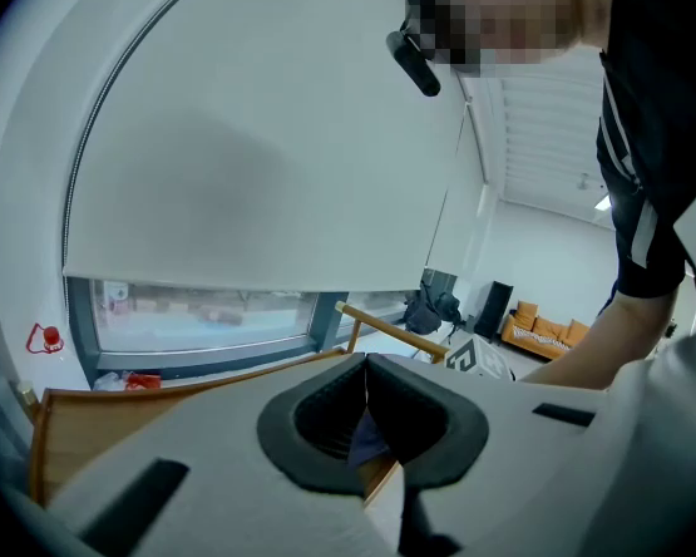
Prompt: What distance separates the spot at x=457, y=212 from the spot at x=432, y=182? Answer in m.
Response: 0.825m

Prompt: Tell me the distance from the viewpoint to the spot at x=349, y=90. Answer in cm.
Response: 47.1cm

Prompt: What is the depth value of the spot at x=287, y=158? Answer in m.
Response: 0.449m

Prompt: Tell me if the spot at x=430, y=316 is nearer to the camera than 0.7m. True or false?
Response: False

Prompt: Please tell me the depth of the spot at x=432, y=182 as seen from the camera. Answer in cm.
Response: 108.1cm

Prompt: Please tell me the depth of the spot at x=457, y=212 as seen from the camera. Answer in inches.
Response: 66.2in

